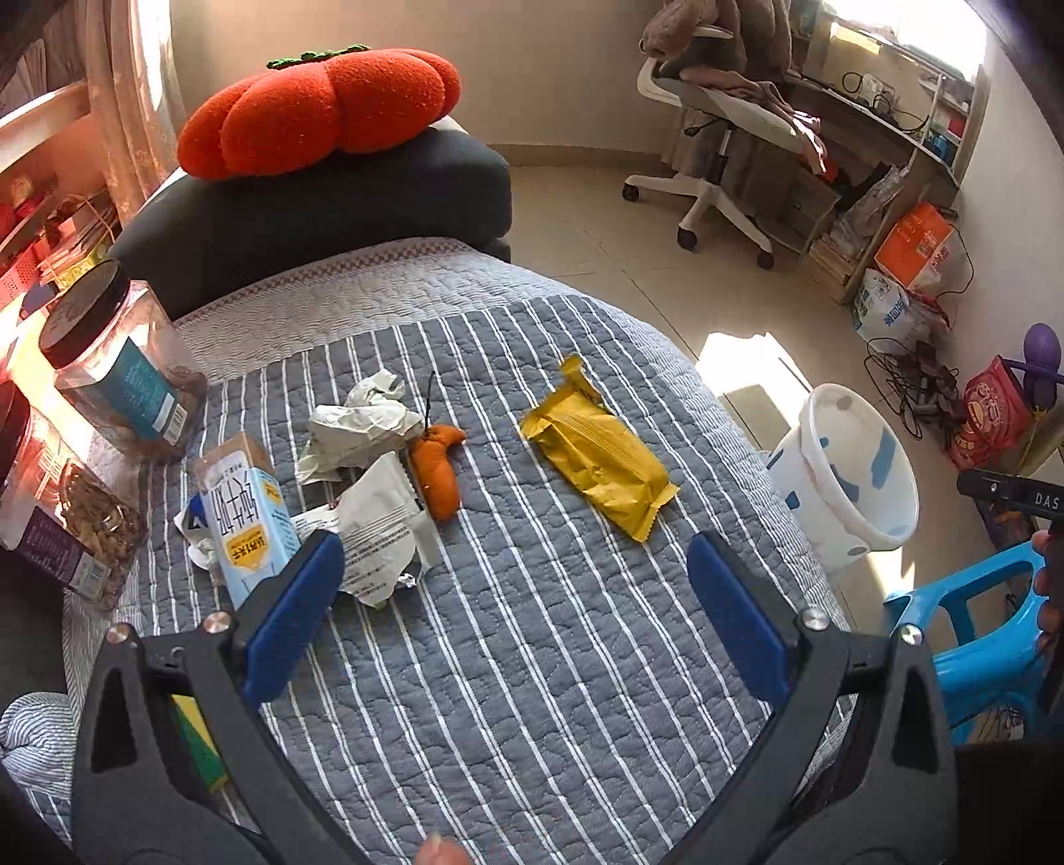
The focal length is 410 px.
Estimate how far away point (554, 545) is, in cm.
26.1
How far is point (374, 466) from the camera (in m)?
0.235
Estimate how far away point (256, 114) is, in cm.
24.4
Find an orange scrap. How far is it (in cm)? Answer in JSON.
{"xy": [439, 470], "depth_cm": 26.3}
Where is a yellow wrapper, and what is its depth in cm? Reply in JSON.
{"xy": [599, 460], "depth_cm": 28.8}
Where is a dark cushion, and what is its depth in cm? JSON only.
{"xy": [320, 207], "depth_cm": 37.3}
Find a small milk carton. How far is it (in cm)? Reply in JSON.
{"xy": [247, 519], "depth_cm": 18.8}
